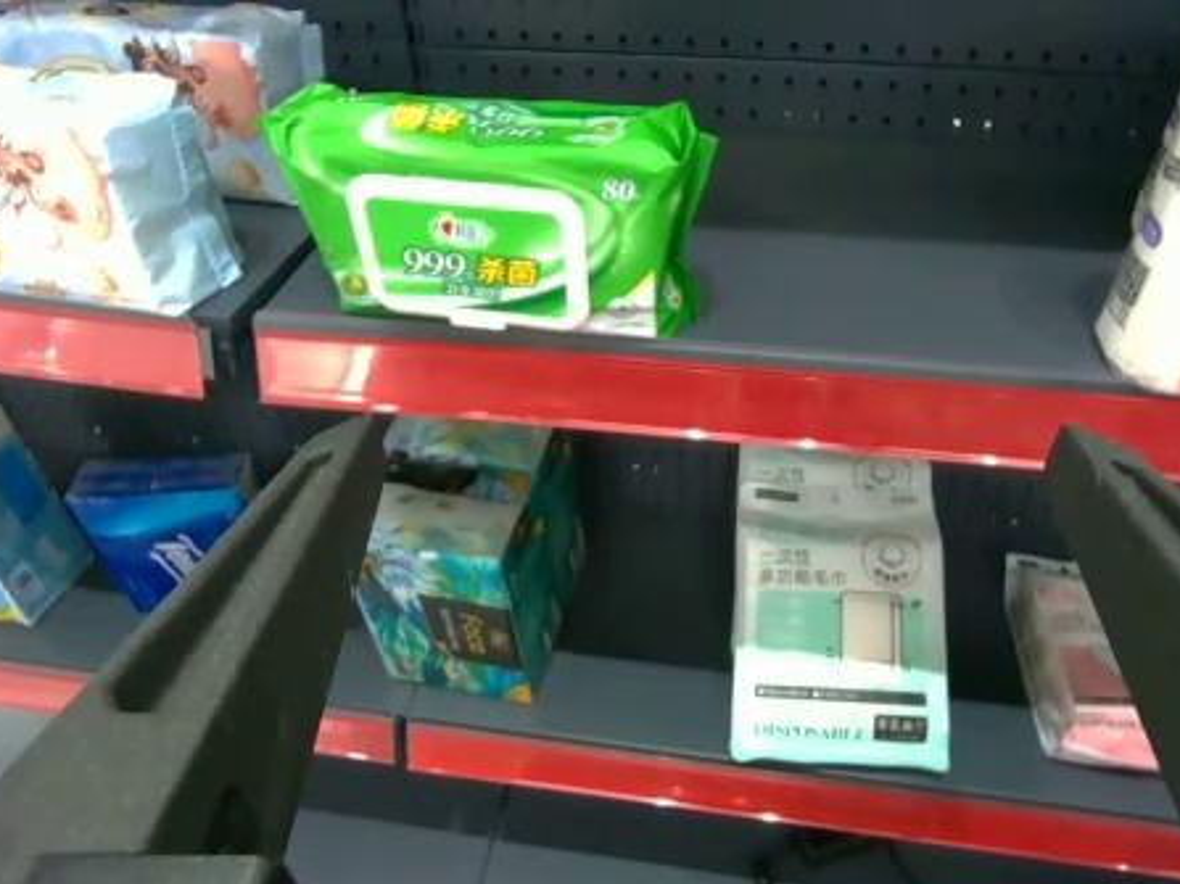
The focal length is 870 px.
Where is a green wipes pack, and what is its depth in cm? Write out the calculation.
Pixel: (494, 209)
Endpoints: (303, 201), (690, 221)
Apparent span = sqrt((690 - 303)**2 + (221 - 201)**2) = 388 px
Real span ~ 18.1 cm
Distance = focal length * real span / apparent span = 870 * 18.1 / 388 = 40.6 cm
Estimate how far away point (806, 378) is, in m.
0.43
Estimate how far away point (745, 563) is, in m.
0.71
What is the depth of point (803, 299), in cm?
47.3
